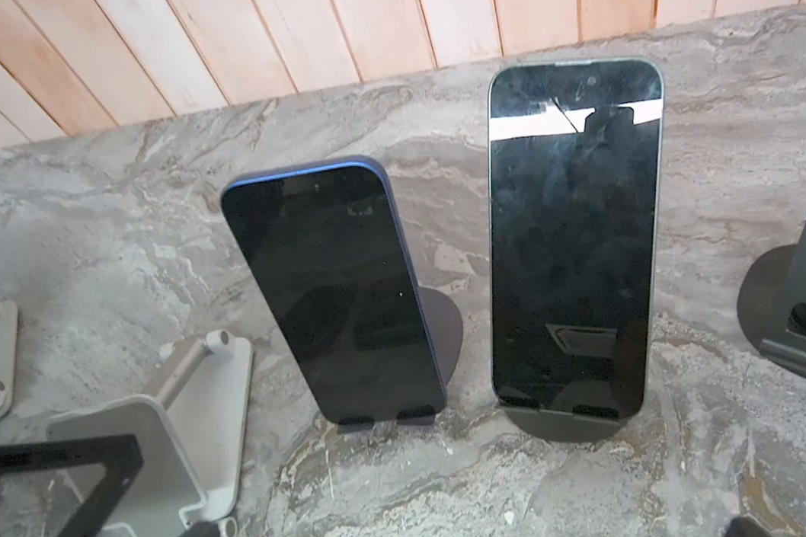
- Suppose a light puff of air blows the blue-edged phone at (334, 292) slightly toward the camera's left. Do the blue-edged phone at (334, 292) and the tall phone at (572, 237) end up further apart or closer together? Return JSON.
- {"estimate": "further apart"}
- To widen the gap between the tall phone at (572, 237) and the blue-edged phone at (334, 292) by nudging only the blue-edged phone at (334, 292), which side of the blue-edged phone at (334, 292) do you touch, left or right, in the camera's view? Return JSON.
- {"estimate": "right"}
